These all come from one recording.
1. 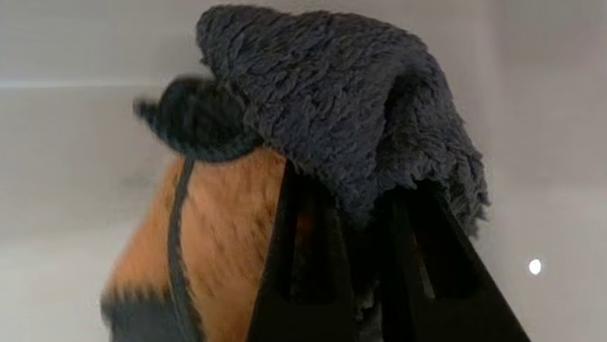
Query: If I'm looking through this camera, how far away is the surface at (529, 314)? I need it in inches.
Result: I'd estimate 7.6 in.
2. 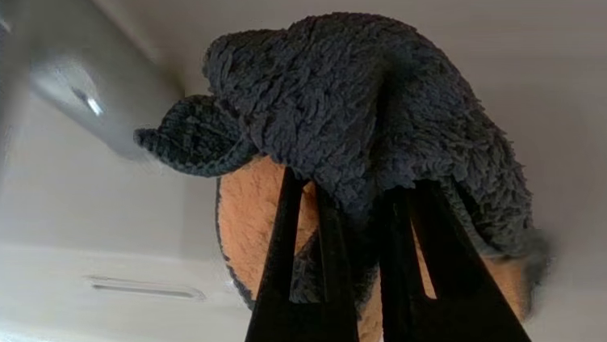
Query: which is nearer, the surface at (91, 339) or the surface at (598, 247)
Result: Going with the surface at (598, 247).
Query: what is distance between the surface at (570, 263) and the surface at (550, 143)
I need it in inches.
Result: About 2.0 in apart.
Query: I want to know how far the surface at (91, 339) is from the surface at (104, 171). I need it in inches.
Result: Approximately 6.2 in.
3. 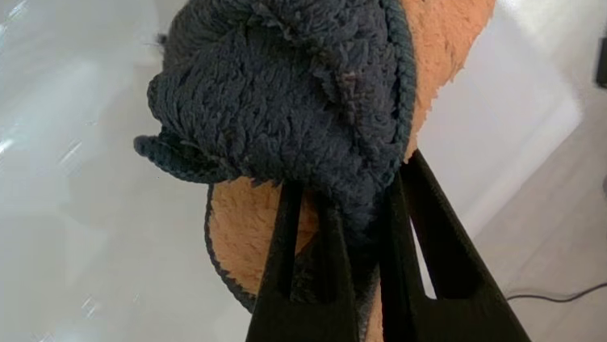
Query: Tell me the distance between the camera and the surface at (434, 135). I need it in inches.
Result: Somewhere near 11.2 in.
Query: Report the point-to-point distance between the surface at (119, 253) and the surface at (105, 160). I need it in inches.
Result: It's about 1.9 in.
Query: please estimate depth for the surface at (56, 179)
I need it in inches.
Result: The camera is 10.1 in from the surface at (56, 179).
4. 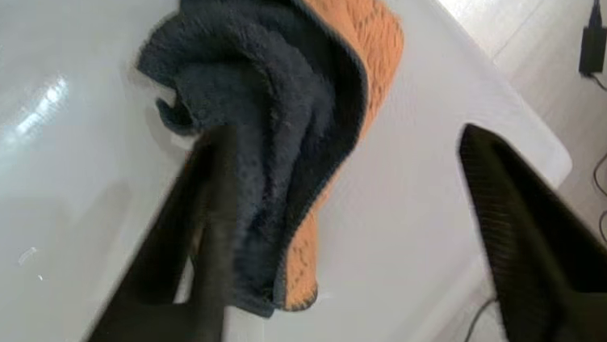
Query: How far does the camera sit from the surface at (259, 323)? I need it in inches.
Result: The surface at (259, 323) sits about 10.2 in away.
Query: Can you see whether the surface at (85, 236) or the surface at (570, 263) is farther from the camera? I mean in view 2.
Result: The surface at (85, 236) is farther.
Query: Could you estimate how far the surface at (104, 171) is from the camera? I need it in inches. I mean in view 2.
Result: About 10.5 in from the camera.
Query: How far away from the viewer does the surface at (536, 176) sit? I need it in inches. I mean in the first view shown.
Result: Approximately 8.0 in.
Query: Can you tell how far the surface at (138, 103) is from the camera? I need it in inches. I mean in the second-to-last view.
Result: It's about 10.1 in away.
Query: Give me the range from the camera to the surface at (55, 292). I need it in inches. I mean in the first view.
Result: Maybe 8.8 in.
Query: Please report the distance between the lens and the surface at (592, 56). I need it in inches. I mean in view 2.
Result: 8.9 in, roughly.
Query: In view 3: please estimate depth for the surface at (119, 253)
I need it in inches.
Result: Roughly 10.5 in from the viewpoint.
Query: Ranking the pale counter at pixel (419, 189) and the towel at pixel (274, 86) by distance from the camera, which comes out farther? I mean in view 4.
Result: The farther one is the pale counter.
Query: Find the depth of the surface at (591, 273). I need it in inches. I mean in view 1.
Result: Approximately 7.8 in.
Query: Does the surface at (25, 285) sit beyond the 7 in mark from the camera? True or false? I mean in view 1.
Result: True
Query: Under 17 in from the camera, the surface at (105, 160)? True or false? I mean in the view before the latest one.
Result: True
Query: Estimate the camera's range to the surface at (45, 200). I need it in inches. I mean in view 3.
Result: Roughly 10.1 in from the viewpoint.
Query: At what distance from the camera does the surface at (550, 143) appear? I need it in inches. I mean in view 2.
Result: I'd estimate 8.5 in.
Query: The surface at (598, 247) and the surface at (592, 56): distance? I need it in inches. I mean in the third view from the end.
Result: 3.4 in
